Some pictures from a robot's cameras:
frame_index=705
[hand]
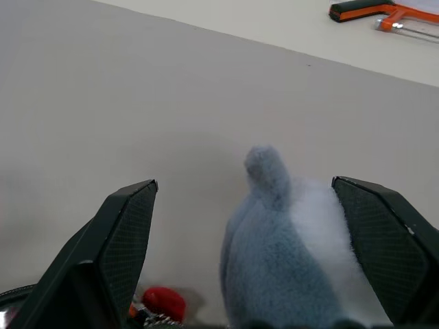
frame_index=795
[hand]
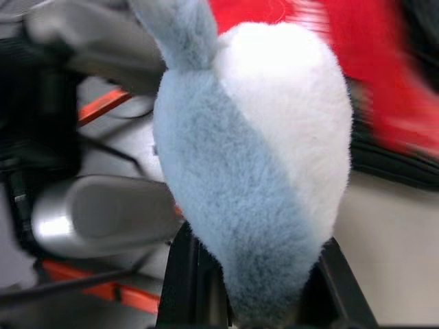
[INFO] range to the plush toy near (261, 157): 5.4 centimeters
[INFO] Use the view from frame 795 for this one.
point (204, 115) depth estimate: 5.6 centimeters
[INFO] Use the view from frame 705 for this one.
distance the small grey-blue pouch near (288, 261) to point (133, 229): 4.8 centimeters
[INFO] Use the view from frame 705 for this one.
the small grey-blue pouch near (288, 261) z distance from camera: 8.3 centimeters
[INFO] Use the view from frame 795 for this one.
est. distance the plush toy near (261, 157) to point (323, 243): 2.6 centimeters
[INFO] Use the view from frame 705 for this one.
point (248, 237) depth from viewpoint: 9.5 centimeters
